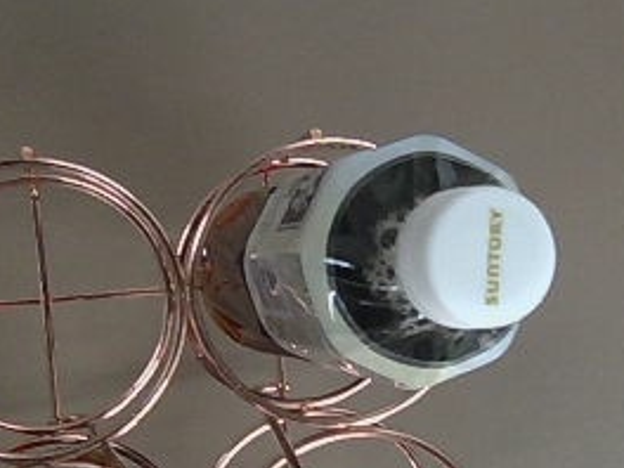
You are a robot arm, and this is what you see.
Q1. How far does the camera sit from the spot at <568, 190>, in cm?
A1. About 50.9 cm.

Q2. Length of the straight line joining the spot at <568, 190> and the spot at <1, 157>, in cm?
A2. That's roughly 25.3 cm.

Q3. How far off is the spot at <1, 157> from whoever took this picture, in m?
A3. About 0.475 m from the camera.

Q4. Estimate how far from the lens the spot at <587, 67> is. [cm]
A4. 50.5 cm or so.

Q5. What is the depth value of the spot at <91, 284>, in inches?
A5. Maybe 19.0 in.

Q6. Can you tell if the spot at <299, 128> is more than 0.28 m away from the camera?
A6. yes

